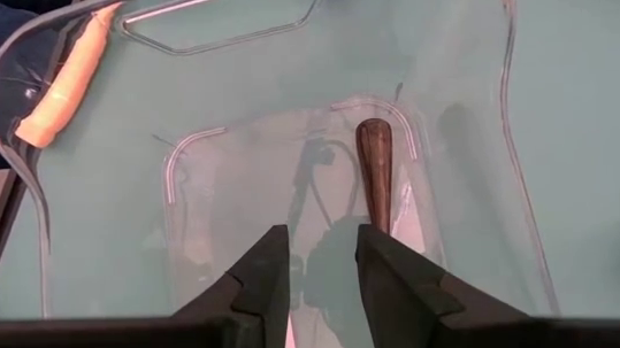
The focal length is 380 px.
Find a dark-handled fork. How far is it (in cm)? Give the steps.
Position in the image: (377, 170)
Opposite edges: (362, 176), (391, 176)
Size in pixels = 391 - 362 = 29 px
Physical size ≈ 1.5 cm
Depth = focal length · physical size / size in pixels = 380 · 1.5 / 29 = 19.7 cm
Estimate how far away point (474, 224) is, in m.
0.19
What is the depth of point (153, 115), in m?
0.23
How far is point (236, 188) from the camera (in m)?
0.22
